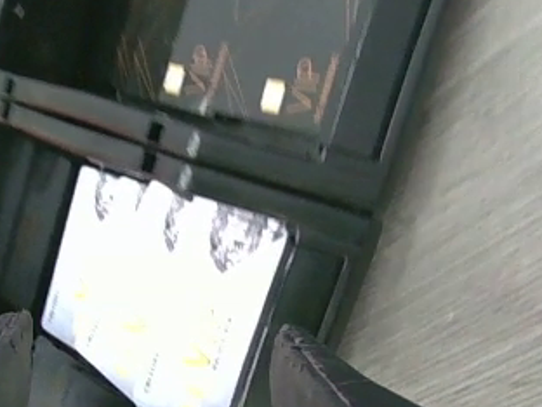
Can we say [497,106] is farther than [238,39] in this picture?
No

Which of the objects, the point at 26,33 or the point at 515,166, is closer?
the point at 515,166

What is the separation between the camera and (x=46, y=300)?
327 millimetres

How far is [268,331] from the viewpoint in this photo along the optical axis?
0.221m

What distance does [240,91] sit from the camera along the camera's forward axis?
10.93 inches

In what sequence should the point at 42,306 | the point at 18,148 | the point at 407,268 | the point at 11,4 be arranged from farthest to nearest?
1. the point at 42,306
2. the point at 18,148
3. the point at 11,4
4. the point at 407,268

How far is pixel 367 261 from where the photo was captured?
0.225 metres

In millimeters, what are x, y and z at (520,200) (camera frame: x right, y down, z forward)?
(76, 0, 226)

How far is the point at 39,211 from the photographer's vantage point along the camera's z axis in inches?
12.69

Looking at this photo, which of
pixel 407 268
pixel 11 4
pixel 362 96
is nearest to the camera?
pixel 362 96

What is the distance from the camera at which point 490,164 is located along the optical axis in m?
0.233

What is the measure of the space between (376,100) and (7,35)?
161mm

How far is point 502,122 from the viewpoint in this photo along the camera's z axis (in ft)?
0.761

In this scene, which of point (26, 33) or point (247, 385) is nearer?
point (247, 385)

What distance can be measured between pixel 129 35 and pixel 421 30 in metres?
0.151

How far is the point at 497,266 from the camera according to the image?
22.7 cm

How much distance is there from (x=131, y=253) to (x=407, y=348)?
0.121 meters

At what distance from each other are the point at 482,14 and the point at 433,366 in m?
0.117

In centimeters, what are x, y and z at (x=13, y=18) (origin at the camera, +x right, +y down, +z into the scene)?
(-10.9, -7.9, 28.1)

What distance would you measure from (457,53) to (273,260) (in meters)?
0.093

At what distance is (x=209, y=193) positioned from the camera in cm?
20.6

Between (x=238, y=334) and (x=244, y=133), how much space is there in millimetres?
80

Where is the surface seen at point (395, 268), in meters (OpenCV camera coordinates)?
(0.042, 0.023, 0.246)
